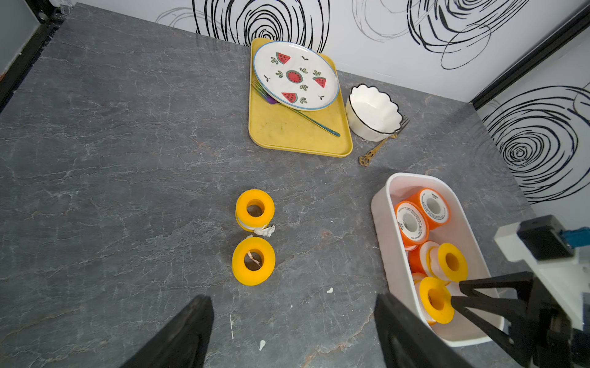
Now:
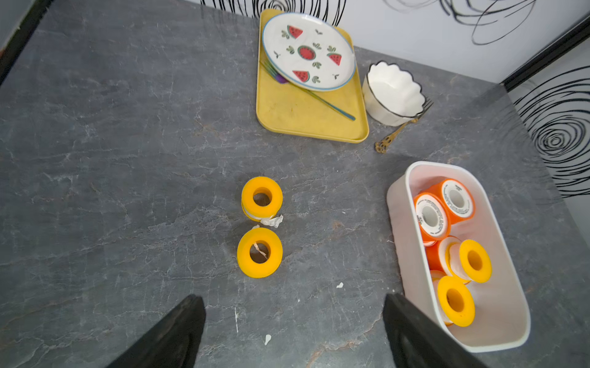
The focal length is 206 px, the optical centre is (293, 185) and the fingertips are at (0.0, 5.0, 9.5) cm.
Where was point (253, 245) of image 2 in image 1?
[247, 254]
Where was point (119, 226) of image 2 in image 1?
[118, 239]
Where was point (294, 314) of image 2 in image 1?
[287, 319]
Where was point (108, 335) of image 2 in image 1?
[105, 346]
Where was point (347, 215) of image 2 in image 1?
[335, 224]
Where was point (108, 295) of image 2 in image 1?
[106, 306]
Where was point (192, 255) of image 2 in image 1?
[188, 266]
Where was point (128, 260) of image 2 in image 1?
[126, 271]
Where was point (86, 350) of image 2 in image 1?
[83, 362]
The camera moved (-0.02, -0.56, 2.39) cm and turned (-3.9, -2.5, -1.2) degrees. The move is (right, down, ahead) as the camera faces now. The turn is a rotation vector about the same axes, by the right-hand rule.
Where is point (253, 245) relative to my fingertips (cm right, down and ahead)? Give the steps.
In image 1: (247, 254)
Lens distortion: small
With the camera's turn undone = (247, 254) rotated by (3.9, 2.5, 1.2) degrees = (256, 237)
Disparity in y = 237 - 245 = -8 px, too small to triangulate
Estimated depth ≈ 28.7 cm
Right of the camera ≈ -5.5 cm
Down from the camera ≈ 7.7 cm
From the fingertips = (right, down, depth) - fingertips = (-5.5, 7.7, 28.7) - (0.0, 5.0, 9.5) = (-5.5, 2.7, 19.2) cm
If I closed now, would that point be between the fingertips? no
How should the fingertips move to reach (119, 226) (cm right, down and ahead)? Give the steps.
In image 1: (118, 239)
Lens distortion: small
With the camera's turn undone = (118, 239) rotated by (3.9, 2.5, 1.2) degrees = (134, 219)
Disparity in x = 134 - 119 = 15 px
Pixels from centre = 134 - 293 = -159 px
Depth = (focal length · move right - pixels from centre · move ahead) / disparity = (206 · (-0.02) - (-159) · 2.39) / 15 = (-4.12 - (-380.01)) / 15 = 375.89 / 15 = 25.1 cm
Right of the camera ≈ -21.1 cm
Down from the camera ≈ 4.6 cm
From the fingertips = (right, down, depth) - fingertips = (-21.1, 4.6, 25.1) - (0.0, 5.0, 9.5) = (-21.1, -0.4, 15.6) cm
If I closed now, would that point be between the fingertips? no
